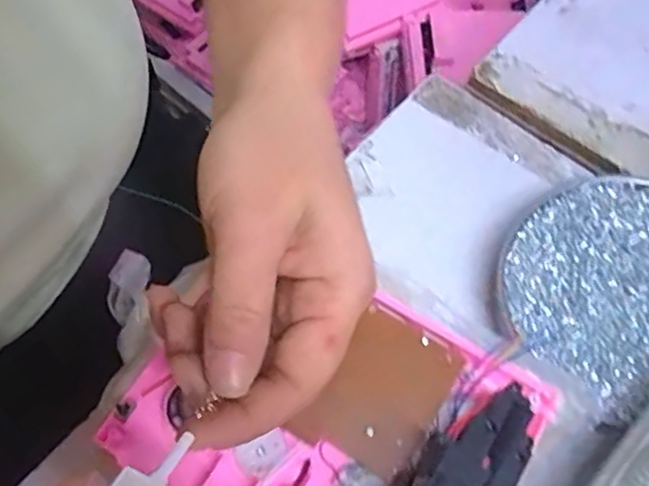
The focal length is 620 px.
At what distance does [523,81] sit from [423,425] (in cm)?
23.4

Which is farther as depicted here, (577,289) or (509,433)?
(577,289)

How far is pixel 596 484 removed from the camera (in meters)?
0.27

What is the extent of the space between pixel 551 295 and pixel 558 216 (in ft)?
0.15

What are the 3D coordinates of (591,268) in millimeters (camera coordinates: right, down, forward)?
(140, 15, 345)

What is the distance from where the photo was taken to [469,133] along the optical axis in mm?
400

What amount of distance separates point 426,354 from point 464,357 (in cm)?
1.7

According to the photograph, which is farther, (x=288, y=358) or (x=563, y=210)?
(x=563, y=210)

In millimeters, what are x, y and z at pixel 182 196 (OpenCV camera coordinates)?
(-130, -40, 556)

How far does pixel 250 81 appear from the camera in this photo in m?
0.22

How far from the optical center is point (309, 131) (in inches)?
8.70

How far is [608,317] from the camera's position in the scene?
33.1 cm

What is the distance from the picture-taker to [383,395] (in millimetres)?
284

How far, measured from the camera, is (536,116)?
39.8 centimetres

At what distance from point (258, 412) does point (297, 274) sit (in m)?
0.05

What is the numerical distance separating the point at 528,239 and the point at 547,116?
0.302ft

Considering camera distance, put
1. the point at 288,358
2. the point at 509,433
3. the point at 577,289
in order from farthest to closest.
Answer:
the point at 577,289, the point at 509,433, the point at 288,358

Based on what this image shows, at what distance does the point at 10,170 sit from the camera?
233 mm

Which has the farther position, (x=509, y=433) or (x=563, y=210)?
(x=563, y=210)

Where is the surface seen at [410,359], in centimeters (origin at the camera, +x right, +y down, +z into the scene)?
(3.9, 5.6, 29.2)

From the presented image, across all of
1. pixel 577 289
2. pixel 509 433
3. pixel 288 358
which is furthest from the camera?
pixel 577 289

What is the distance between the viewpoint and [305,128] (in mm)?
220

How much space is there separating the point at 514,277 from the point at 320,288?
16.2 centimetres
